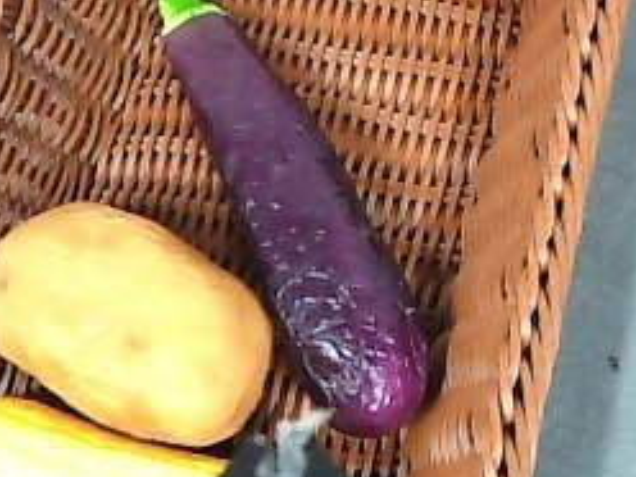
### From this photo, how wide is the eggplant at (301, 219) (meters)? Answer in JSON.
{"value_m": 0.034}

### What depth does the camera see the basket at (544, 14) at (meters)? Answer in JSON.
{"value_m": 0.363}

### Estimate how far from the lens the potato at (124, 324) is. Use meters. Answer in JSON.
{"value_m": 0.308}

### how long the potato at (124, 324) is (meters)? Answer in JSON.
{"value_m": 0.086}

### Quick check: width of the potato at (124, 324) (meters)? Answer in JSON.
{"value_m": 0.056}

### Next, the distance between the eggplant at (301, 219) and the basket at (544, 14). Use meters. Answer in JSON.
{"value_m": 0.105}

